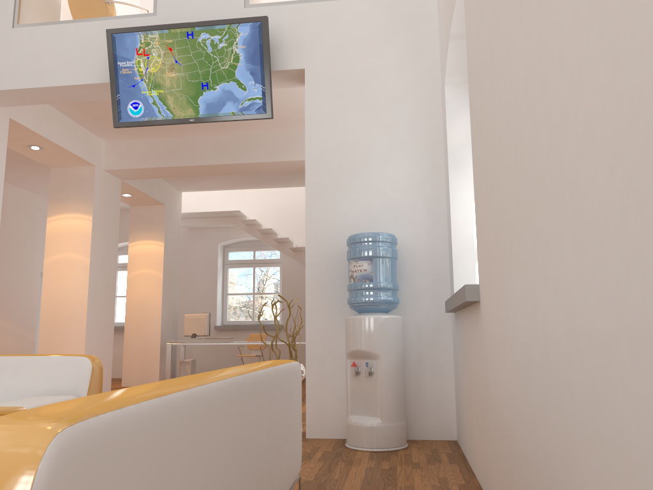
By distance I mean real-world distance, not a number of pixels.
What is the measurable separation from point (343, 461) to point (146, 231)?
22.9ft

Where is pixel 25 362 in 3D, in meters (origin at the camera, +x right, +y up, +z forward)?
(-1.86, -0.72, 3.49)

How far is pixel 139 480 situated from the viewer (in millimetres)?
865

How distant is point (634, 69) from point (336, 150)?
3783 mm

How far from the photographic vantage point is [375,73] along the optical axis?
4.68 metres

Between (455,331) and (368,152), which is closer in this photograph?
(455,331)

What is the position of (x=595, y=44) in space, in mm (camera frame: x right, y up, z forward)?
(502, 373, 1054)

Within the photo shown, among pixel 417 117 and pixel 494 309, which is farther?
pixel 417 117

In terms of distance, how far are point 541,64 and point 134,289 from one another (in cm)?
885

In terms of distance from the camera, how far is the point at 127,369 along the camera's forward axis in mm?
9182

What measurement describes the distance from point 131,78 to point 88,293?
3.37 metres

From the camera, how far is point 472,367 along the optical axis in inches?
122

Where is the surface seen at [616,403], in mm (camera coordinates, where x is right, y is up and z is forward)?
(516, -282, 1007)

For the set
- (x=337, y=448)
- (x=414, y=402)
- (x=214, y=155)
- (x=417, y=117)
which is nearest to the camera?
(x=337, y=448)

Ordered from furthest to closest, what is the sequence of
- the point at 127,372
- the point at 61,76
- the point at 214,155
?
1. the point at 127,372
2. the point at 214,155
3. the point at 61,76

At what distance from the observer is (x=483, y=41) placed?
7.75 feet

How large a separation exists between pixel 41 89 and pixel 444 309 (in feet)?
13.3

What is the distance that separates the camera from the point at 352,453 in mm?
3713

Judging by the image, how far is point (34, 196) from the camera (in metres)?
10.3

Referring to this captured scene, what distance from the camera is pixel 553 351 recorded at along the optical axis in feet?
4.63

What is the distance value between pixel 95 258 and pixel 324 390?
431 cm

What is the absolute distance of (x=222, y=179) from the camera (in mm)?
9513

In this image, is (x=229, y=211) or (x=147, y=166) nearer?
(x=147, y=166)
